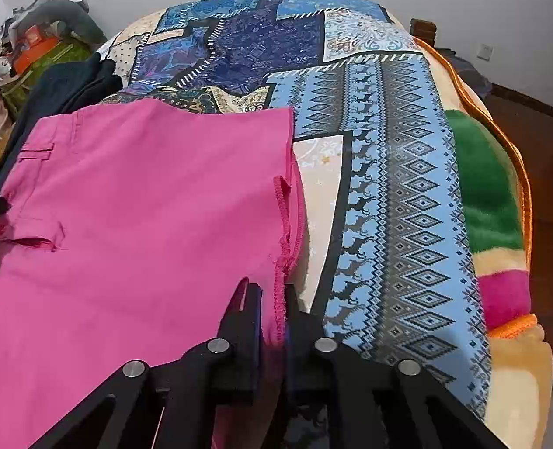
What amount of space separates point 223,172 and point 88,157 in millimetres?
136

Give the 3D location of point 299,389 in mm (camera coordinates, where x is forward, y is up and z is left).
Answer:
(61, -43, -6)

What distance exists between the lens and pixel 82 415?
0.127 ft

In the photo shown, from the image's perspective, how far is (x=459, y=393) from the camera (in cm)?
7.2

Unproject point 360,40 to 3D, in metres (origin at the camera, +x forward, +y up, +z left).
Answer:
(0.270, 0.230, -0.108)

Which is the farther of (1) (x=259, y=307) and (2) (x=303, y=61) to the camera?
(2) (x=303, y=61)

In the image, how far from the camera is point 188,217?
0.542ft

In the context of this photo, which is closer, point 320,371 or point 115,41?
point 320,371

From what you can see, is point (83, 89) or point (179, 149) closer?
point (179, 149)

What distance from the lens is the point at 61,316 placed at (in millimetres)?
125

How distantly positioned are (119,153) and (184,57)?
13.18 inches

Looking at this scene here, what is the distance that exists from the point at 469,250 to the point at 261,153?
0.531 ft

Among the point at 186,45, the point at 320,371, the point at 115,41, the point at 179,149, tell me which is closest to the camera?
the point at 320,371

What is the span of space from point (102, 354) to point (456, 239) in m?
0.21

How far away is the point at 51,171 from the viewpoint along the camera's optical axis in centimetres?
19.2

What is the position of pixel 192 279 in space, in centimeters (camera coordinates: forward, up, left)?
(13.6, -2.9, 4.5)

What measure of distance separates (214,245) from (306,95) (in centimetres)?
20.0

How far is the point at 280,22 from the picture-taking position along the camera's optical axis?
351 mm

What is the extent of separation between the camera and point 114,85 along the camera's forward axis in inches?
13.64

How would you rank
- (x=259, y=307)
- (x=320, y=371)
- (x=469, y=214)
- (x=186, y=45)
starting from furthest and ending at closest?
(x=186, y=45) > (x=469, y=214) > (x=259, y=307) > (x=320, y=371)

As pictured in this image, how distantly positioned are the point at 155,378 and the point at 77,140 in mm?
259

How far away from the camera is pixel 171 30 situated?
0.44m

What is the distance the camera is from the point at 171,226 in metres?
0.16
